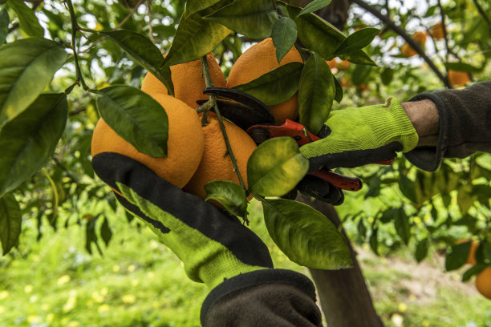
Give me the range from the camera to the green knit glove at pixel (362, 136).
(A) 49.9 centimeters
(B) 33.8 centimeters
(C) 73.5 centimeters
(D) 23.0 centimeters
A
Give me the range from the camera to the orange fruit at pixel (176, 143).
(A) 101.2 centimeters
(B) 60.6 centimeters
(C) 36.3 centimeters
C
Give me the range from the camera to the red shear handle at pixel (338, 179).
(A) 48.6 centimeters
(B) 31.4 centimeters
A
Give me the range from the camera to the pruning shears.
(A) 61.5 centimeters
(B) 42.7 centimeters
B
Give me the range from the camera to the green leaf at pixel (306, 235).
(A) 19.8 centimeters
(B) 36.3 centimeters
(C) 10.8 centimeters
B
